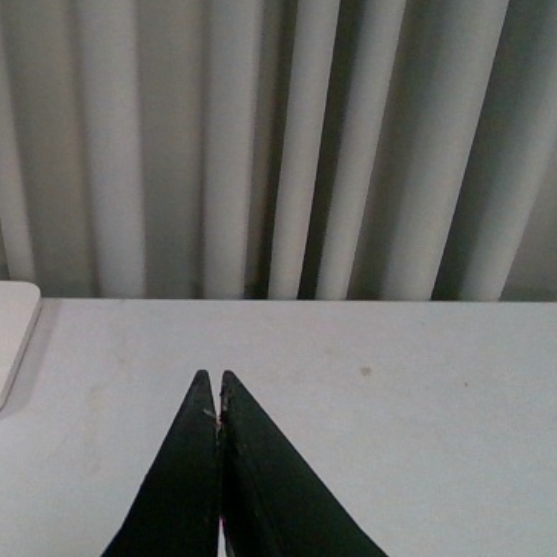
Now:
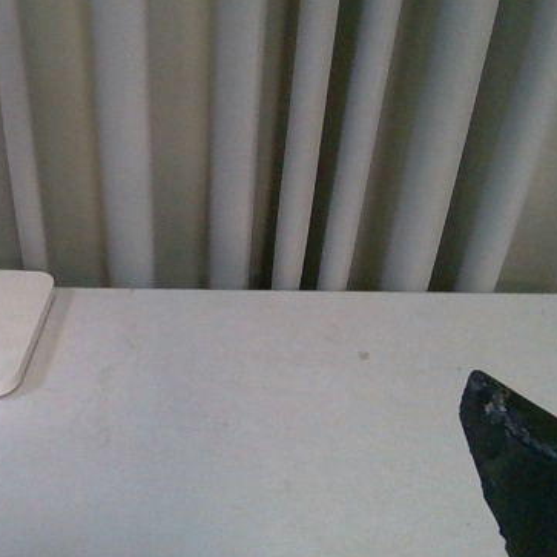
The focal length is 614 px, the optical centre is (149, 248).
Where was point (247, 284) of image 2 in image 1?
[243, 293]
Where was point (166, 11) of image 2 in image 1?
[157, 8]
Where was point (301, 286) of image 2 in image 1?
[299, 295]
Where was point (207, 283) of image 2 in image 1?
[202, 291]
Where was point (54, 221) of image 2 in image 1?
[41, 228]
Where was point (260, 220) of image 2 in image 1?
[256, 226]
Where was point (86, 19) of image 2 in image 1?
[72, 16]
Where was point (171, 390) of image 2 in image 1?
[163, 410]
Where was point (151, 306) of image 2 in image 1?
[142, 317]
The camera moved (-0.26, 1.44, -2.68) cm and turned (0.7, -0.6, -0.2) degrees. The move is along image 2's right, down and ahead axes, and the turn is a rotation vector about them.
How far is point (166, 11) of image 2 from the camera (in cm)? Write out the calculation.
In image 1: (157, 8)
Lens distortion: small
Corrected for the turn = (157, 8) rotated by (-0.7, 0.6, 0.2) degrees = (164, 17)
Parallax in y = 17 - 11 = 6 px, too small to triangulate
Depth by eye ≈ 51.5 cm
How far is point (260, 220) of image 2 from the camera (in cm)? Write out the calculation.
In image 1: (256, 226)
Lens distortion: small
Corrected for the turn = (256, 226) rotated by (-0.7, 0.6, 0.2) degrees = (263, 234)
Parallax in y = 234 - 220 = 14 px
Pixels from centre = 234 - 248 = -14 px
Depth = (focal length · move down - pixels from centre · move ahead) / parallax = (614 · 1.44 - (-14) · (-2.68)) / 14 = (884.16 - 37.52) / 14 = 846.64 / 14 = 60.5 cm
